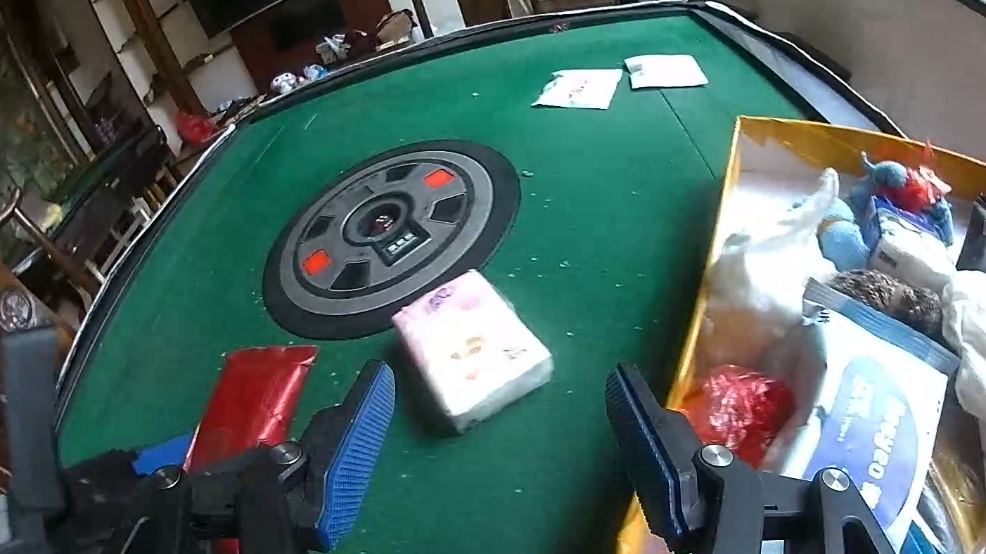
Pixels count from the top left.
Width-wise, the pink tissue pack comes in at 5.6 cm.
